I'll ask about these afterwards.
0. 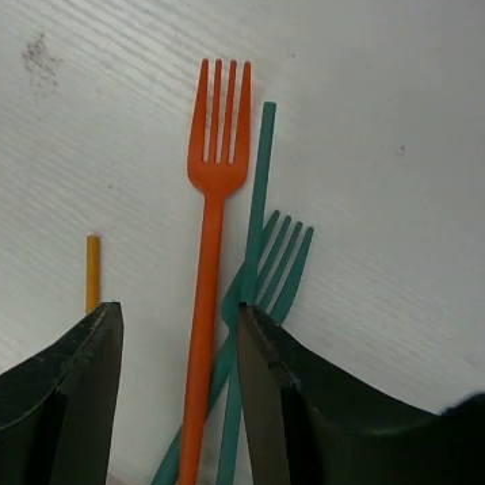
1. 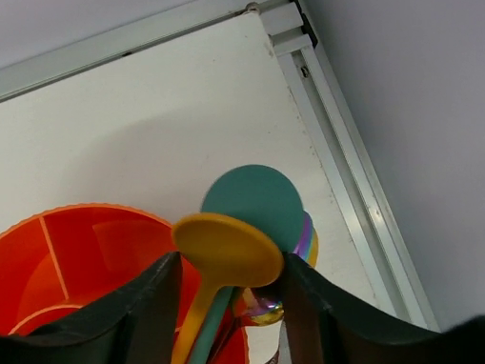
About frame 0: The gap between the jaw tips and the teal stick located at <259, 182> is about 0.073 m.
